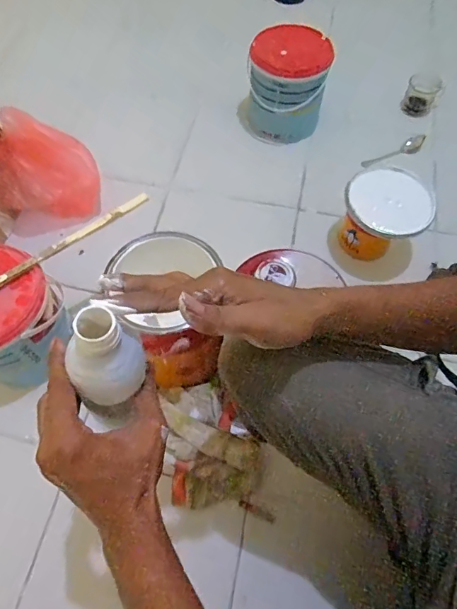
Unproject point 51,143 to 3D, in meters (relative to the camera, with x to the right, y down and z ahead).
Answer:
(-0.370, -0.337, 0.909)

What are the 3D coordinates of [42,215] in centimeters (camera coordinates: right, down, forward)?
(-40.9, -19.7, 96.1)

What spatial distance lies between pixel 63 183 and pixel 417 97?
0.96 meters

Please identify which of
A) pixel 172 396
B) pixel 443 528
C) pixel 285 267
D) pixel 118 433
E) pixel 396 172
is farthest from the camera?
pixel 396 172

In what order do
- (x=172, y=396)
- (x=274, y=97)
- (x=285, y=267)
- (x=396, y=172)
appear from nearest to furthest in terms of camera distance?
(x=285, y=267) < (x=172, y=396) < (x=396, y=172) < (x=274, y=97)

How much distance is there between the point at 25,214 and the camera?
37.11 inches

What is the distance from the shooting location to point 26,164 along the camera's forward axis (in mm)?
895

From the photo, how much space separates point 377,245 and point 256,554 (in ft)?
2.09

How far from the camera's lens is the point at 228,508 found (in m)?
0.72

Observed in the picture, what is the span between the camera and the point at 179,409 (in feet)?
2.51

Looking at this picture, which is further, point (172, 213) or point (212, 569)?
point (172, 213)

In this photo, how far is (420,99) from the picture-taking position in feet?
3.94

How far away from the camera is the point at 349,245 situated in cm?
95.3

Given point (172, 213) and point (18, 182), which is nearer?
point (18, 182)

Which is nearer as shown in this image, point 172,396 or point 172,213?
point 172,396

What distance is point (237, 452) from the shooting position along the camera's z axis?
2.444 ft

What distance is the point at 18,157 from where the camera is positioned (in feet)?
2.89

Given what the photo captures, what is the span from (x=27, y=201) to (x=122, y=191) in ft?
0.70

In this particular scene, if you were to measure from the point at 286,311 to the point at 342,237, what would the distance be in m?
0.68

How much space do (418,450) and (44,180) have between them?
0.86 meters

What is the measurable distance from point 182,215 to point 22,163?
1.210 ft

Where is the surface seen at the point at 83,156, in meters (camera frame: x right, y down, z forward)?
(-0.321, -0.326, 0.961)

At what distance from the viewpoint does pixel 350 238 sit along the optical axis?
931mm
